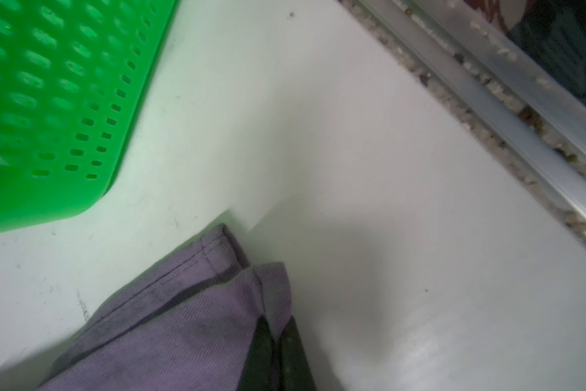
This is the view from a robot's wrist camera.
I need to center on the green basket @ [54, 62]. Shift left or right?
Left.
In the wrist cam view, is the green basket up or down from where the gripper points, and by how much? Measure in inches.
3.7 inches up.
How far should the end effector advance along its axis to be level with the green basket? Measure in inches.
1.4 inches.
